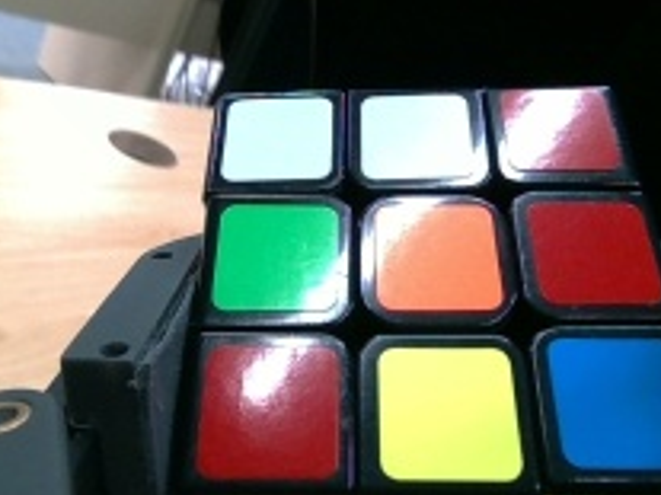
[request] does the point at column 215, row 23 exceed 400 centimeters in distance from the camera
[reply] no
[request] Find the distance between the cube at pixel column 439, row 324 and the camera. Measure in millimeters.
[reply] Roughly 86 millimeters from the viewpoint.
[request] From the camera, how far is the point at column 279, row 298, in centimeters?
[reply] About 9.0 centimeters.
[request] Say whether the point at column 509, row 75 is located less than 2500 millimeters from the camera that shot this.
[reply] yes
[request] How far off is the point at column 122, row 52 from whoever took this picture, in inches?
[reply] Looks like 78.9 inches.
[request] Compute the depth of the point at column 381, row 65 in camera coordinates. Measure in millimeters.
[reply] Looks like 1535 millimeters.
